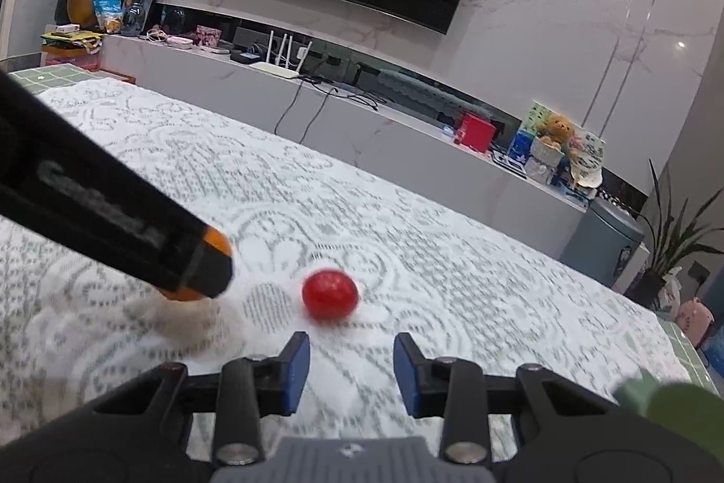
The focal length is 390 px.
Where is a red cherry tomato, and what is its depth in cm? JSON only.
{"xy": [328, 294], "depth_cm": 21.2}
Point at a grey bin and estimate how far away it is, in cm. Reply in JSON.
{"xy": [606, 237], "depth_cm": 117.0}
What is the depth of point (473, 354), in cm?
24.2
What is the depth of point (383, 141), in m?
1.456
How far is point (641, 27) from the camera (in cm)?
117.1
